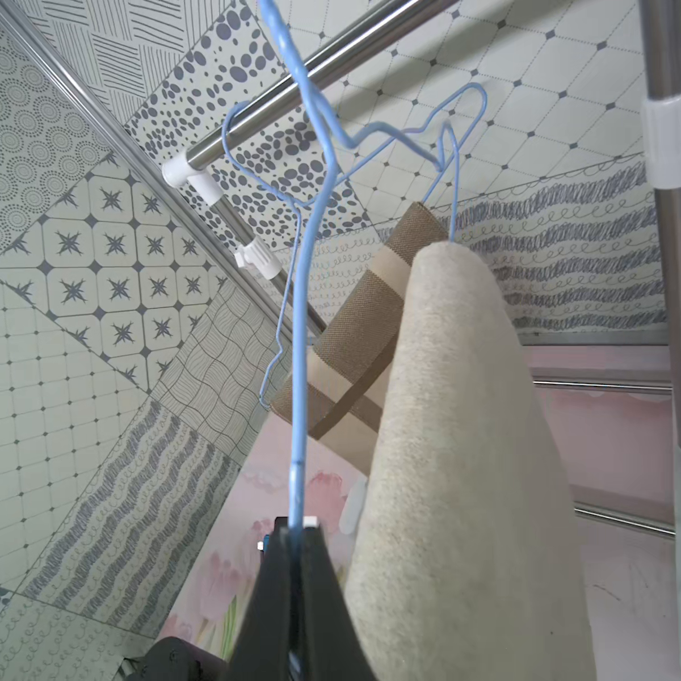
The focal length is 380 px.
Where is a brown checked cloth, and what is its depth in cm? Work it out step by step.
Location: (350, 356)
Edges: (327, 446), (404, 214)
Size in the image = √((404 - 327)² + (446 - 214)²) = 244 px
Actual size ≈ 28.6 cm
Distance from the camera = focal length · actual size / size in the image = 380 · 28.6 / 244 = 44.5 cm
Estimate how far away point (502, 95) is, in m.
0.41
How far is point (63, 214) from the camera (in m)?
0.68
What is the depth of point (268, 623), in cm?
6.5
